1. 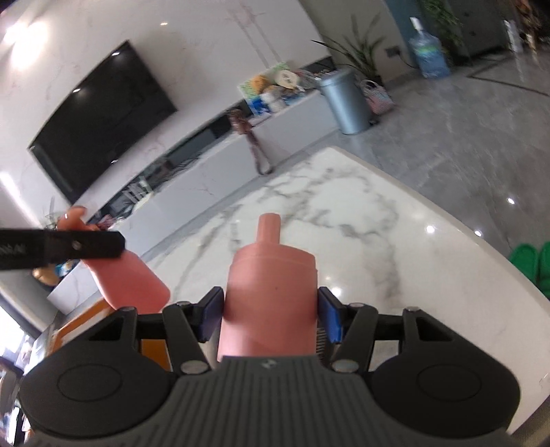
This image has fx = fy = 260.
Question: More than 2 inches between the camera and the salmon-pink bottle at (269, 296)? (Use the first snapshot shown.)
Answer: yes

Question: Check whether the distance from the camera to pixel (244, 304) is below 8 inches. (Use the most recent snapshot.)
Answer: yes

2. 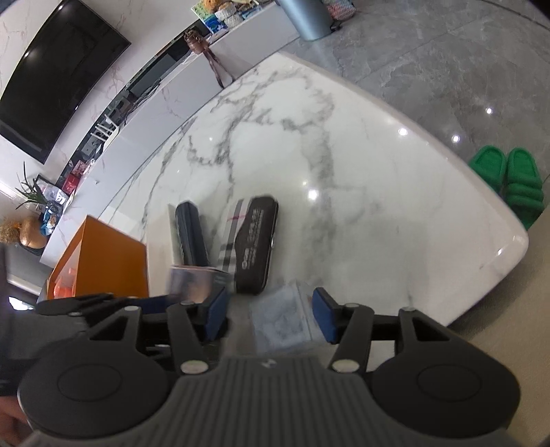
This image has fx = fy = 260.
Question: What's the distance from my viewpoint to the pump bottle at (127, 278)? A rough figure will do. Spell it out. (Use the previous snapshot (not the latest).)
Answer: seven inches

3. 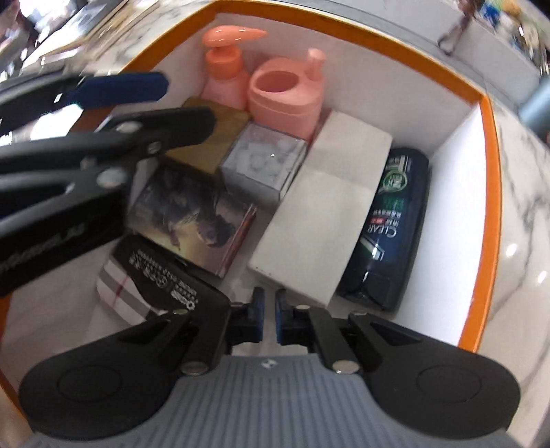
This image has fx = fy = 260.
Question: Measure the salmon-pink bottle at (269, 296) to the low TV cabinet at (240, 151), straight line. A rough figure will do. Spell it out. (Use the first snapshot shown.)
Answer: sixty-five inches

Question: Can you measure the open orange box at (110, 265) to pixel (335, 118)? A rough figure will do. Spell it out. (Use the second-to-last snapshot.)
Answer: fourteen inches

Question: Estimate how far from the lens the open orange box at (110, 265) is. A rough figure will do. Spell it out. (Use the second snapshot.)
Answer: twelve inches

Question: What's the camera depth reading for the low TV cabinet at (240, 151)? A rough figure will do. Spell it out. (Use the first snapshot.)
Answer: sixty-five inches

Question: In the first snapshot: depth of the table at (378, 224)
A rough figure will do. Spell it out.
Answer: twelve inches

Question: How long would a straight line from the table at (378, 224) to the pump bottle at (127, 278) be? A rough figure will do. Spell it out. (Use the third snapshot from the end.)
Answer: eleven inches

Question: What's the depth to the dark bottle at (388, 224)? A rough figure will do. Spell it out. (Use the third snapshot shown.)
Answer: seven inches

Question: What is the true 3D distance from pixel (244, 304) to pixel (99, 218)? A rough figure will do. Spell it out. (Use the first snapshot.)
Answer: ninety-two inches

